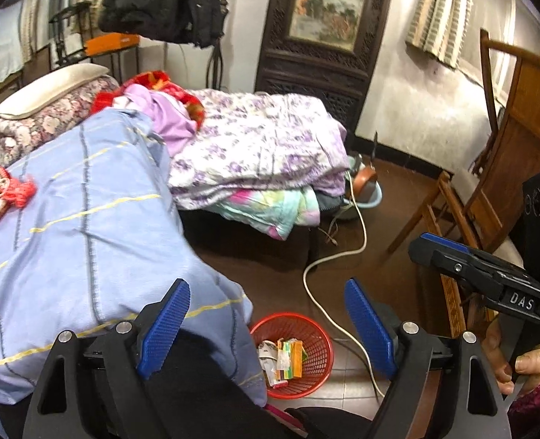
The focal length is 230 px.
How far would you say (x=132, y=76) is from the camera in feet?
4.081

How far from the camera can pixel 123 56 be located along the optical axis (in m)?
1.115

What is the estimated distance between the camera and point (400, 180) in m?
1.393

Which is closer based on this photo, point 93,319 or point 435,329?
point 93,319

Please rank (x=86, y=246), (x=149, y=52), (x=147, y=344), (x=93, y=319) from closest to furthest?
(x=147, y=344), (x=93, y=319), (x=86, y=246), (x=149, y=52)

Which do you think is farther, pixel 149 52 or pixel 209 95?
pixel 149 52

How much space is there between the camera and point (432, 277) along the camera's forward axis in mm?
857

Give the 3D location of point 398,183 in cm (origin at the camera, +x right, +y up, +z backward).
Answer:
(87.5, 24.6, -136.5)

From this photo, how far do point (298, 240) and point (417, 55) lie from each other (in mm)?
1400

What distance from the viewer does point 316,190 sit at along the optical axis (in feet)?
1.954

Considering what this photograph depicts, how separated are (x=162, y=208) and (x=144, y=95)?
0.589m

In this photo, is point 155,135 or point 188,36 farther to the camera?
point 188,36

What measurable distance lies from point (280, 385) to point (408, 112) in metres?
1.685

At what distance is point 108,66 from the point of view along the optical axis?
1.129 m

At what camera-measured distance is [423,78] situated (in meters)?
1.037

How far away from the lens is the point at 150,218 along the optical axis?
9.20 inches

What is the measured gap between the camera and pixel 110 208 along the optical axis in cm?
22.9

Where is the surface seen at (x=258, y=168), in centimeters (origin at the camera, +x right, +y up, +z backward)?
(-2.8, 12.2, -54.0)

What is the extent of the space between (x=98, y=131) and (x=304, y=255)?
2.548ft

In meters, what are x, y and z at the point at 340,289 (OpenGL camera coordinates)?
(0.258, -0.254, -0.775)

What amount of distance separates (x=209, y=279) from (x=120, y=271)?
9.2cm

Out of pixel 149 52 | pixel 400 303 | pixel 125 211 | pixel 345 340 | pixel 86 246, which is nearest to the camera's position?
pixel 86 246

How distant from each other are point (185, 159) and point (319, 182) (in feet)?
1.204
